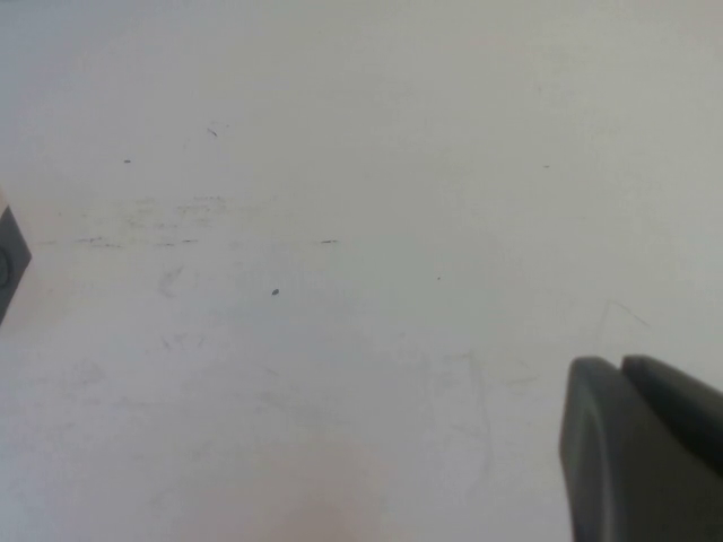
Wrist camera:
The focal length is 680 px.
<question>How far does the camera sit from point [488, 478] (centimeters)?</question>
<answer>about 25.5 centimeters</answer>
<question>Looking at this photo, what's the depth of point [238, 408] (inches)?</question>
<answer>about 11.6 inches</answer>
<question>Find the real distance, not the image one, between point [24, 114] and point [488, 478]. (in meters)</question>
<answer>about 0.427 meters</answer>
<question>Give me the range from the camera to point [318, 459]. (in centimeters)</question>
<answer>about 27.0 centimeters</answer>
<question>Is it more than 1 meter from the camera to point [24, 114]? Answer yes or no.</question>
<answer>no</answer>
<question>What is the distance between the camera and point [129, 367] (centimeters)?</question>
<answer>about 31.9 centimeters</answer>
